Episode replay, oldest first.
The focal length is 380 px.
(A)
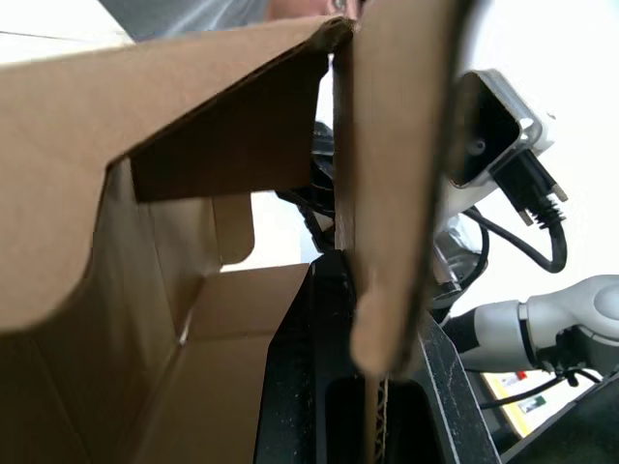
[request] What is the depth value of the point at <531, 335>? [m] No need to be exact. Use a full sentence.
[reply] Relative to the camera, the point at <531, 335> sits at a depth of 0.32 m.
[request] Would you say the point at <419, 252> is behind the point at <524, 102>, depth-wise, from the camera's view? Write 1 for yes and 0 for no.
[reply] 0
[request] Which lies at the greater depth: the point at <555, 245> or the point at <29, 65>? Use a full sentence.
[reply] Seen from the camera, of the point at <555, 245> and the point at <29, 65> the further one is the point at <555, 245>.
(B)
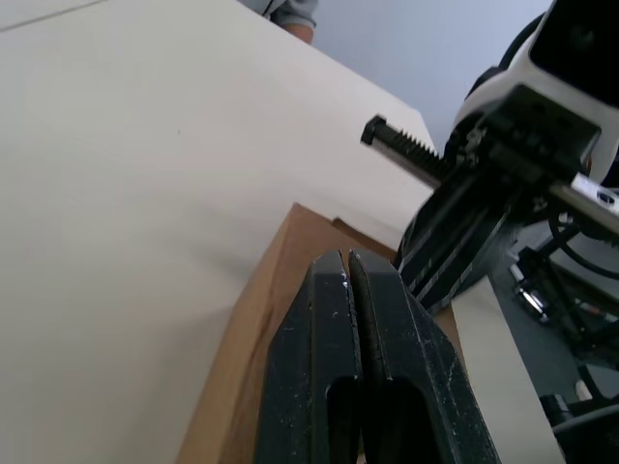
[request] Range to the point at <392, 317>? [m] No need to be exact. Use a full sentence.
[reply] Along the camera's viewing axis, the point at <392, 317> is 0.06 m out.
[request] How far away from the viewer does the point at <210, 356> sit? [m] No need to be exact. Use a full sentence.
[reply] In camera coordinates, the point at <210, 356> has a depth of 0.14 m.
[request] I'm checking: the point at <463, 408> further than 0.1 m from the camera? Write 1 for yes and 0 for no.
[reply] 0
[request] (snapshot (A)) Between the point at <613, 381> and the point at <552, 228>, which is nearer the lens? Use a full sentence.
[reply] Measured from the camera, the closer of the point at <552, 228> and the point at <613, 381> is the point at <552, 228>.
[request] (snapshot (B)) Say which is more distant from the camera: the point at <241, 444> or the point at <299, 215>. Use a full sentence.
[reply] Of the point at <241, 444> and the point at <299, 215>, the one with the larger depth is the point at <299, 215>.
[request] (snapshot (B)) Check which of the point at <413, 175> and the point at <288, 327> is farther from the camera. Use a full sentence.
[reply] Comparing the point at <288, 327> and the point at <413, 175>, the more distant object is the point at <413, 175>.
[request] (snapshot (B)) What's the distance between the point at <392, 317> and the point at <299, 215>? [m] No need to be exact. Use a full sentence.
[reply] The point at <392, 317> and the point at <299, 215> sit about 0.07 m from each other.
